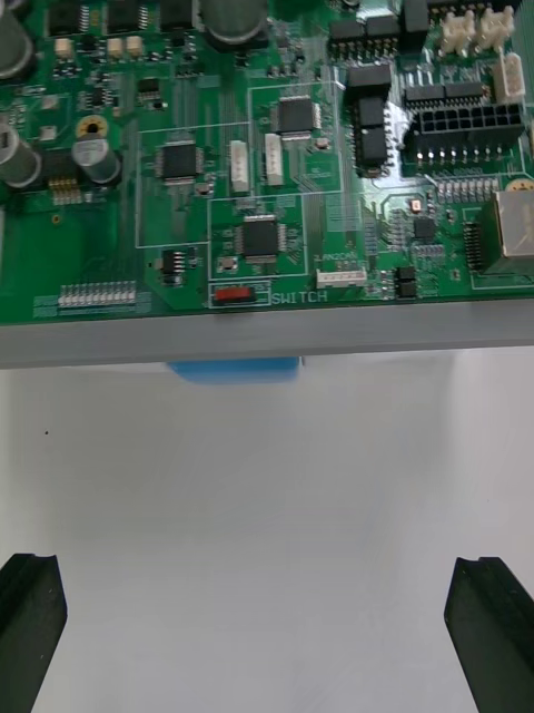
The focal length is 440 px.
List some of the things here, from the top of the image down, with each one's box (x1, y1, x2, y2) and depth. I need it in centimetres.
- green circuit board: [0, 0, 534, 324]; 12.0 cm
- gray metal frame: [0, 300, 534, 368]; 11.0 cm
- blue plastic part: [168, 358, 300, 384]; 16.0 cm

